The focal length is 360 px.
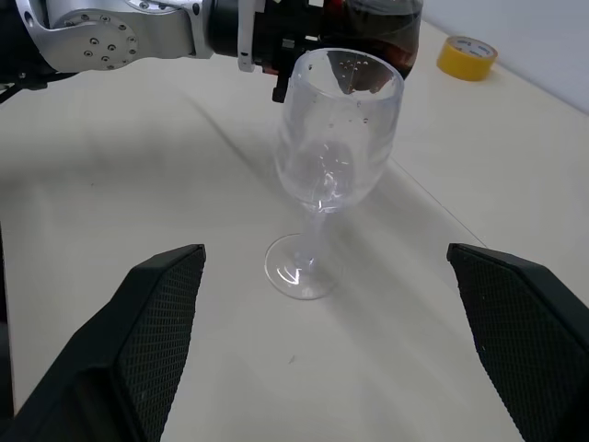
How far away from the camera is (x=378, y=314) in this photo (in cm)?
30.1

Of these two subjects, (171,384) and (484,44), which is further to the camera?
(484,44)

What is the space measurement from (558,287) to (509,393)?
2.5cm

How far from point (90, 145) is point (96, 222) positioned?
0.11 m

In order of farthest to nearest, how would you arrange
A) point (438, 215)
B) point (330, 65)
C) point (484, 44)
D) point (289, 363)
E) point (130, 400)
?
1. point (484, 44)
2. point (438, 215)
3. point (289, 363)
4. point (330, 65)
5. point (130, 400)

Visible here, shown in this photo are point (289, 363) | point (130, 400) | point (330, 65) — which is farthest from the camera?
point (289, 363)

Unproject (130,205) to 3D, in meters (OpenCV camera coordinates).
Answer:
(-0.150, -0.013, 0.343)

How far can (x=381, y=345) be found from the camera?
0.928ft

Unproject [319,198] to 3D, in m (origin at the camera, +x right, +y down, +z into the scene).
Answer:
(0.019, -0.013, 0.223)

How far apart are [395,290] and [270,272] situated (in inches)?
4.38

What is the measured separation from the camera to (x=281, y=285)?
12.08 inches

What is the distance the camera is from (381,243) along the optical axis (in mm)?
353

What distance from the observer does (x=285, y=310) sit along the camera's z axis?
0.29m

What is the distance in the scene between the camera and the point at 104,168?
37.0 cm

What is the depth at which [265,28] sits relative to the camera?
0.25 meters

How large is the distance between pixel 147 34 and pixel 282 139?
5.75 inches

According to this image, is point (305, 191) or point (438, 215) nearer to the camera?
point (305, 191)

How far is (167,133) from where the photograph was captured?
1.379 ft

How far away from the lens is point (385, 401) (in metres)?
0.25

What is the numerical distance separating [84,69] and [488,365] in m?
0.32

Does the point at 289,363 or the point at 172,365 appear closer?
the point at 172,365

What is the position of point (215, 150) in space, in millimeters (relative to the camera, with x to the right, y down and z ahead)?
(-82, -78, 412)

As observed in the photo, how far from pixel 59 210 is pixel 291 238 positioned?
0.21 meters
